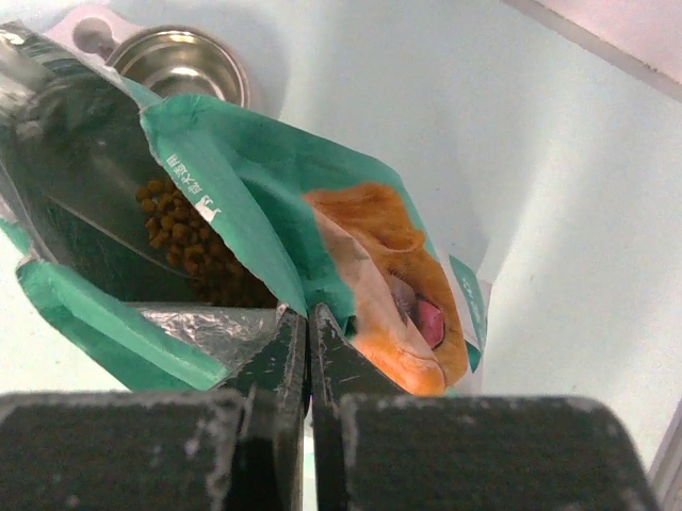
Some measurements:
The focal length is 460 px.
How far back from the lens is point (x=48, y=32)? about 38.7 cm
Find the real distance, not the image one, between point (x=491, y=44) and point (x=48, y=32). about 43.2 cm
Say which is nearer to the lens: point (x=531, y=196) or point (x=58, y=155). point (x=58, y=155)
So how far is point (x=531, y=196) from point (x=513, y=86)? about 11.7 cm
What's the depth to point (x=417, y=103)? about 47.7 cm
Depth of point (x=491, y=44) from the viewer? about 49.3 cm
